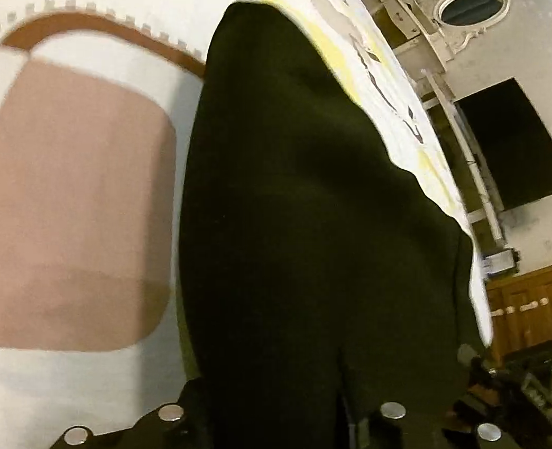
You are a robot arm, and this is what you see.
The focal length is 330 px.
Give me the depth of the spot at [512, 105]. 139.7 cm.
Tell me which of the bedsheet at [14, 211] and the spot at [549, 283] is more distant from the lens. The spot at [549, 283].
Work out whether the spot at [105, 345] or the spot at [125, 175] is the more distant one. The spot at [125, 175].
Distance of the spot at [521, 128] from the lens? 133.7 cm.
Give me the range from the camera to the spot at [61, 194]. 9.7 cm.
